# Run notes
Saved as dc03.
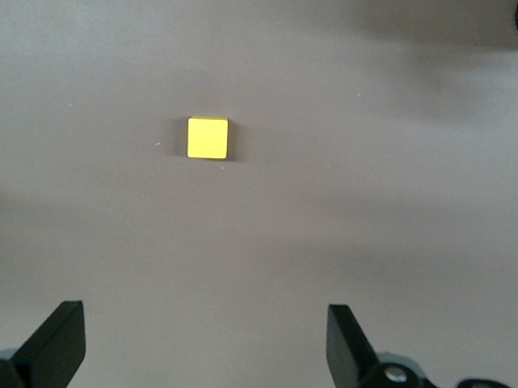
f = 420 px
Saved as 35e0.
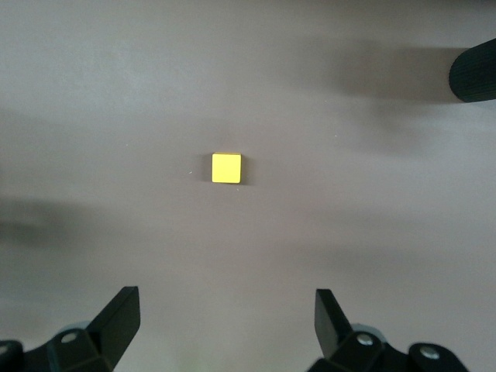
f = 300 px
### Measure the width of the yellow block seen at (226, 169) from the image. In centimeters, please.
Around 5.4 centimeters

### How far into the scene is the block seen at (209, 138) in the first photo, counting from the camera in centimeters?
Around 52.6 centimeters

